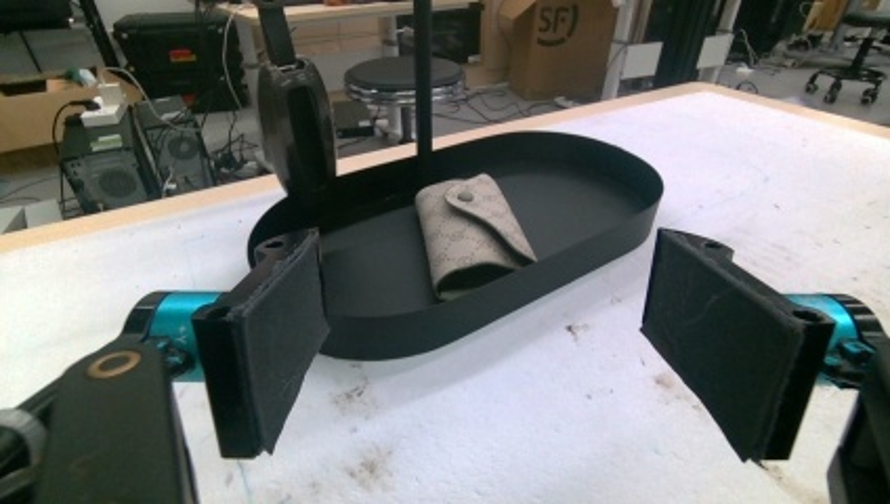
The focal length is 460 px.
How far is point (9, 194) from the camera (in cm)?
166.8
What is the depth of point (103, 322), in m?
0.25
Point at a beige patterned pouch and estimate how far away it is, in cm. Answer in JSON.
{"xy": [473, 238], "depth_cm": 26.5}
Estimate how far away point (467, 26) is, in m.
2.86
